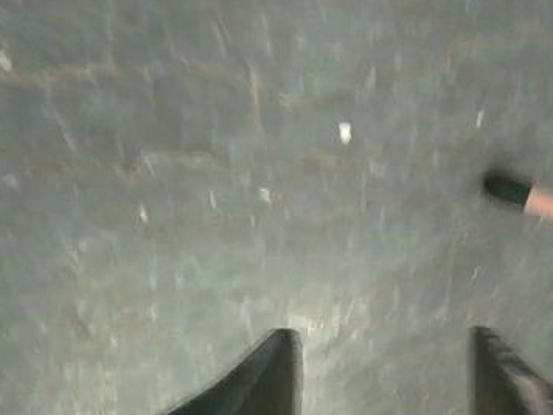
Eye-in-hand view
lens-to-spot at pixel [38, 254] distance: 29 cm
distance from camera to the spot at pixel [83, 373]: 30 cm
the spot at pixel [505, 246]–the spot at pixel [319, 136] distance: 16 cm
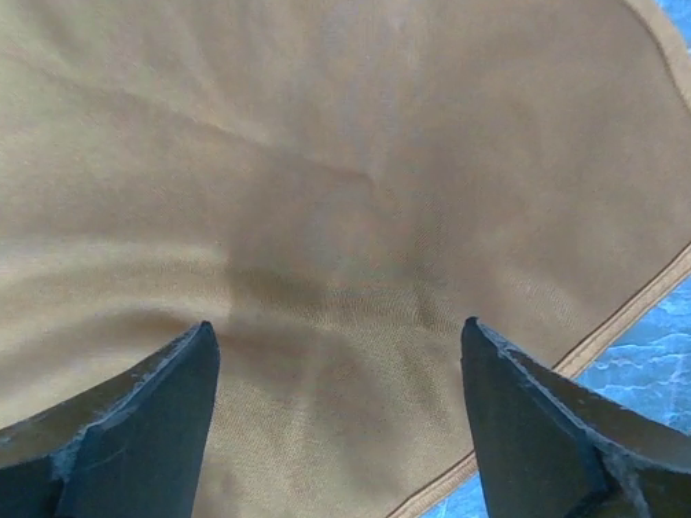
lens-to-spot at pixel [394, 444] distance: 18 cm
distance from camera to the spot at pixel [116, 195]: 16 cm
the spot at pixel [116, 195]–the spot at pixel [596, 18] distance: 15 cm
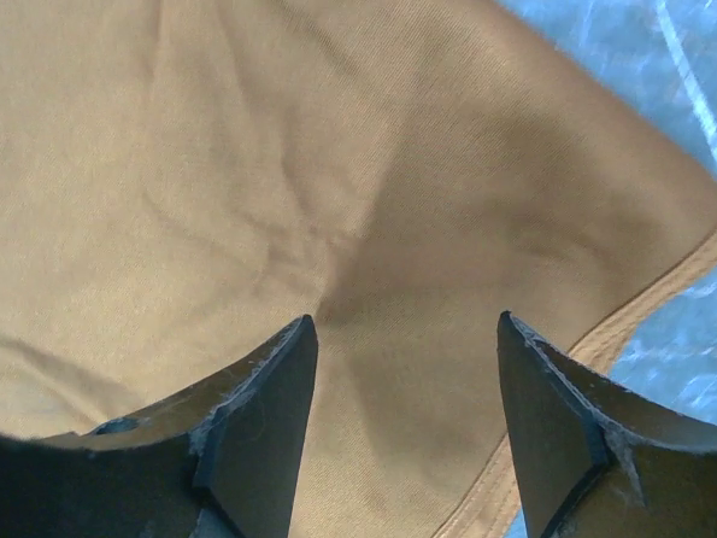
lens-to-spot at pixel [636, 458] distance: 6 cm
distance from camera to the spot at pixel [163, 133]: 16 cm
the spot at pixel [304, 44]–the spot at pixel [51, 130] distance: 8 cm
